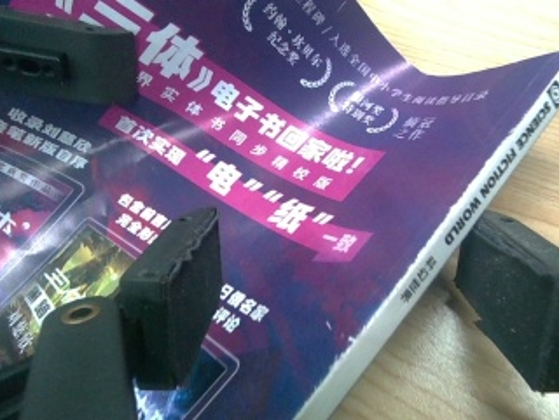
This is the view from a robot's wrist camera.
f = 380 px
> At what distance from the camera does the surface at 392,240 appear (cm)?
around 9.2 cm
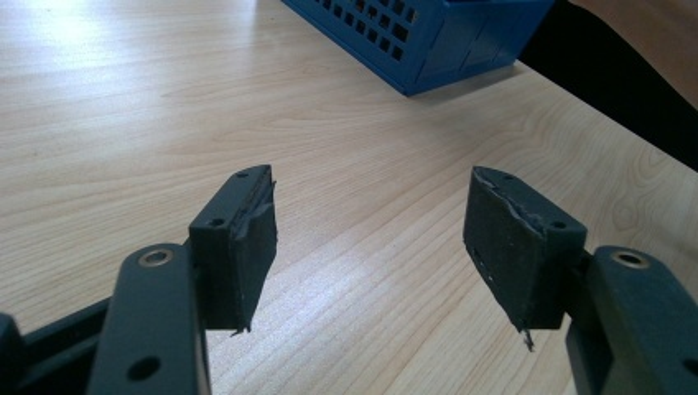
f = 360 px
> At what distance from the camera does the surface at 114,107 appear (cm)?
around 23.1 cm
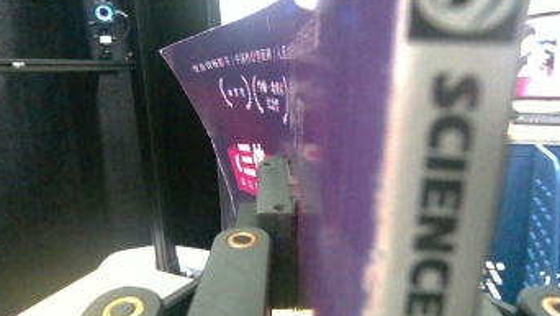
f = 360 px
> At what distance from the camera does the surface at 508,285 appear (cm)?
around 39.4 cm
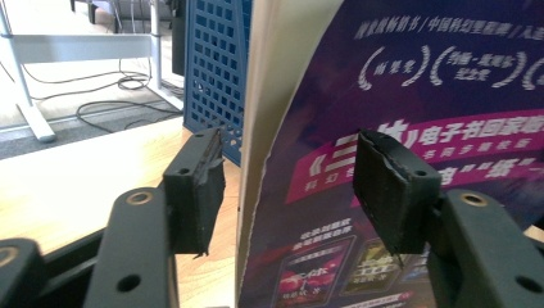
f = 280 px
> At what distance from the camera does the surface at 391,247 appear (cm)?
around 8.2 cm
